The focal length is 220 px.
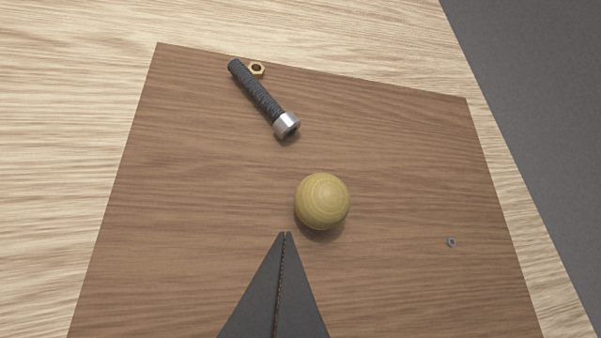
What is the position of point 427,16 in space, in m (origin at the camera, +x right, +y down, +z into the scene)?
(0.253, -0.304, 0.435)

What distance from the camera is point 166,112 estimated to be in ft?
0.798

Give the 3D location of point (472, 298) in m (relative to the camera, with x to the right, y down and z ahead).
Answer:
(0.199, 0.149, 0.252)

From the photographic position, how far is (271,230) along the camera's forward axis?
22.6cm

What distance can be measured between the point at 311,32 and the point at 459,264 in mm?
380

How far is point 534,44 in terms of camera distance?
70.48 inches

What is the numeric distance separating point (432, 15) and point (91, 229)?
2.062ft

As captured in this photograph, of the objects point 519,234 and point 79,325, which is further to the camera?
point 519,234

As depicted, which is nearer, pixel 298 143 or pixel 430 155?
pixel 298 143

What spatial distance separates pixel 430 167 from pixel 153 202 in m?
0.337

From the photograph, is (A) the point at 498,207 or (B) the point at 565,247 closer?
(A) the point at 498,207

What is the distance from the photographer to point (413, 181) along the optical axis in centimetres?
28.9

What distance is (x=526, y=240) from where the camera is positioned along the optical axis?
29.9 cm

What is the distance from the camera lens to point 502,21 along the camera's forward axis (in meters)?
1.802

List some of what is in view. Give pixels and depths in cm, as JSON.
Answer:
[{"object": "bolt", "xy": [265, 100], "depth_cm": 25.2}, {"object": "nut", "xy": [257, 68], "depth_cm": 28.9}, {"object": "ball", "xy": [321, 201], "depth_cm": 19.1}]

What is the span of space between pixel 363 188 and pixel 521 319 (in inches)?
9.38

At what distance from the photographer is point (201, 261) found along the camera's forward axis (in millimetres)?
202

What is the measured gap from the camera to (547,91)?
1.587m
